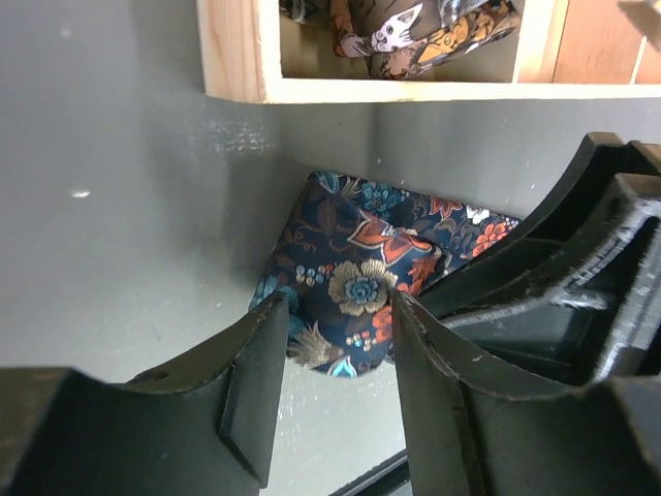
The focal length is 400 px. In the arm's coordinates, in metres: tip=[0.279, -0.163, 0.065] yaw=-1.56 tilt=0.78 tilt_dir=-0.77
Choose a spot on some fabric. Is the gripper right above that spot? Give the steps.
Fabric: at (358, 238)
Where the gripper would land: (337, 299)
Error right in the image ≈ 0.013 m
Error up in the image ≈ 0.020 m
Image right, in the arm's axes = (cos(yaw), sin(yaw)) = (cos(-1.56), sin(-1.56)) = (0.011, -1.000)
Image up, in the arm's axes = (-sin(yaw), cos(yaw)) = (1.000, 0.011)
Move = error right * image right + error up * image up = 0.013 * (0.011, -1.000) + 0.020 * (1.000, 0.011) = (0.020, -0.013) m
Goal = tip + move = (0.279, -0.163) + (0.020, -0.013) = (0.299, -0.176) m
Distance to move = sqrt(0.020^2 + (-0.013)^2) = 0.024 m
Lined up (within 0.02 m)? 0.024 >= 0.02, so no
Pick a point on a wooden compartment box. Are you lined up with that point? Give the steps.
Wooden compartment box: at (574, 49)
Where the gripper would land: (337, 299)
Error right in the image ≈ 0.195 m
Error up in the image ≈ 0.098 m
Image right, in the arm's axes = (cos(yaw), sin(yaw)) = (cos(-1.56), sin(-1.56)) = (0.011, -1.000)
Image up, in the arm's axes = (-sin(yaw), cos(yaw)) = (1.000, 0.011)
Move = error right * image right + error up * image up = 0.195 * (0.011, -1.000) + 0.098 * (1.000, 0.011) = (0.100, -0.194) m
Goal = tip + move = (0.279, -0.163) + (0.100, -0.194) = (0.379, -0.357) m
Distance to move = sqrt(0.100^2 + (-0.194)^2) = 0.218 m
Lined up (within 0.02 m)? 0.218 >= 0.02, so no
